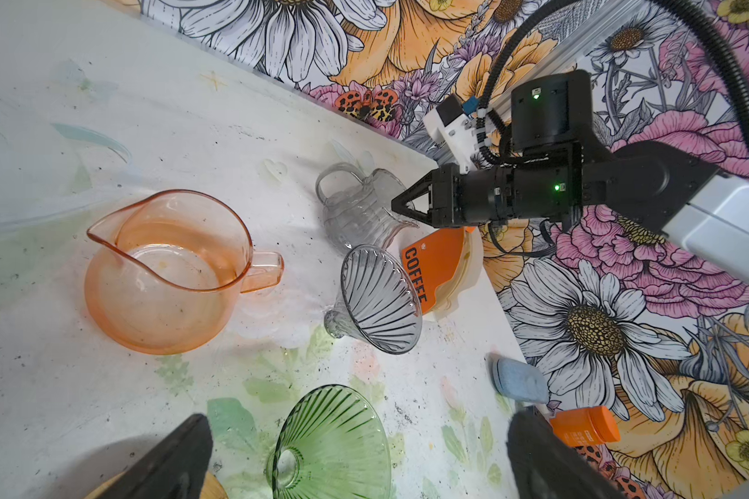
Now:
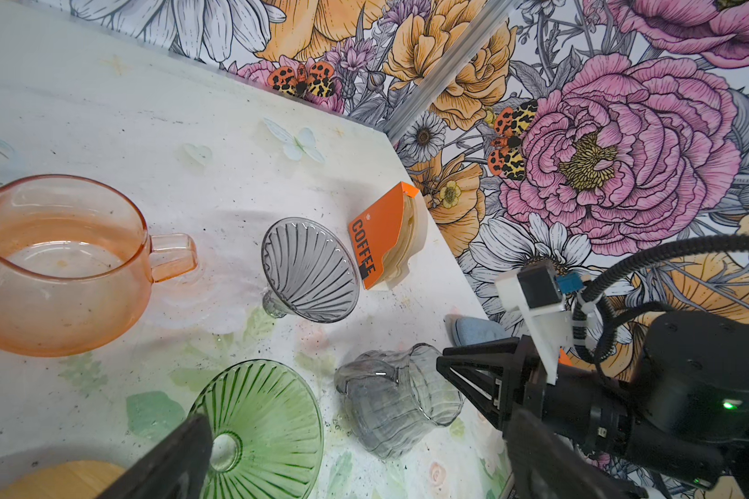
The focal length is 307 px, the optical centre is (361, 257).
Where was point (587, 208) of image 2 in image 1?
[645, 263]
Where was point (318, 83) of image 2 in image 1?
[380, 109]
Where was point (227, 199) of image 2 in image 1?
[298, 215]
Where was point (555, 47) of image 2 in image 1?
[625, 97]
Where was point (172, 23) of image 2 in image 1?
[262, 45]
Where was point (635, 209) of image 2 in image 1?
[700, 272]
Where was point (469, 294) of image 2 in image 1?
[508, 334]
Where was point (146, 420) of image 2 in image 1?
[222, 425]
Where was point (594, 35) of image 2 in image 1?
[669, 90]
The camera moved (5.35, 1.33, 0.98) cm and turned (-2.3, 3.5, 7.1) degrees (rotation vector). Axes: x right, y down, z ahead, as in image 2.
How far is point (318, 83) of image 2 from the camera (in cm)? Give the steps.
Same point in image 1: (380, 109)
Lens distortion: small, but non-square pixels can throw off triangulation
Depth: about 65.2 cm
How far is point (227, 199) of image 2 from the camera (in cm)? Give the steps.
Same point in image 1: (298, 215)
Lens distortion: small
Corrected for the turn = (298, 215) rotated by (2.3, -3.5, -7.1) degrees = (272, 211)
Disparity in x = 272 - 227 = 45 px
Pixels from centre = 272 - 361 = -89 px
Depth = (focal length * move right - pixels from centre * move ahead) / disparity = (307 * 5.35 - (-89) * 0.98) / 45 = (1642.45 - (-87.22)) / 45 = 1729.67 / 45 = 38.4 cm
